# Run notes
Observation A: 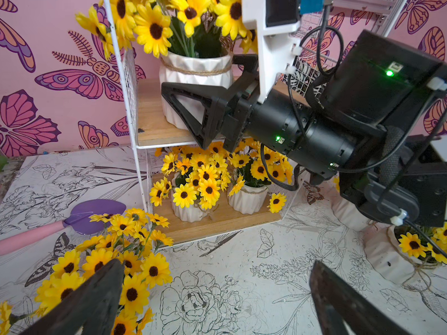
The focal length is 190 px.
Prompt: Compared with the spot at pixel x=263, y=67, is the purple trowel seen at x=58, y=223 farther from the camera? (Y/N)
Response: Y

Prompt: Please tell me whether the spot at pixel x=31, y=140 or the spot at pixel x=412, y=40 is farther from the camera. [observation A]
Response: the spot at pixel x=412, y=40

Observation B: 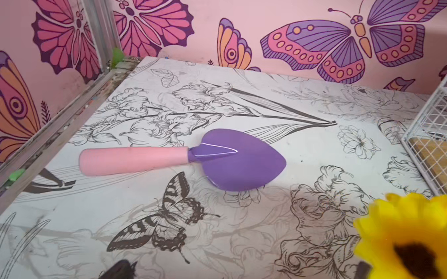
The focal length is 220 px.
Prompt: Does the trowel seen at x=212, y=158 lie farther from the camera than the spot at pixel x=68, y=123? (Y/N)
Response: N

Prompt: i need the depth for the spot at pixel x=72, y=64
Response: 40.6 centimeters

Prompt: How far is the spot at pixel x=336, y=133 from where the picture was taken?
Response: 30.6 centimeters

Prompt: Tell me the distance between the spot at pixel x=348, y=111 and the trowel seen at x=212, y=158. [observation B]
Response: 25.4 centimeters

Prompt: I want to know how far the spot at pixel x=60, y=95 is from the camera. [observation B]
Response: 38.7 centimeters

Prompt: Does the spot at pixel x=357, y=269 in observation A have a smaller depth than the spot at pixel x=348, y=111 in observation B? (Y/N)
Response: N

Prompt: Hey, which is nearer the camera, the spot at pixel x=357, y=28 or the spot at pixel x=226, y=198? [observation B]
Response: the spot at pixel x=226, y=198

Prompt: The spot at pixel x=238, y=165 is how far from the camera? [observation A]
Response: 36.1 centimeters

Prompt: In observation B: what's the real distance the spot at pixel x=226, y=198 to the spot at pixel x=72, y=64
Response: 35.9 centimeters

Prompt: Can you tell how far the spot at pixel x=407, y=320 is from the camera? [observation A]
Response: 35.4 centimeters

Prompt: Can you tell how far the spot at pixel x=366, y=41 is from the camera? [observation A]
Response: 14.2 centimeters

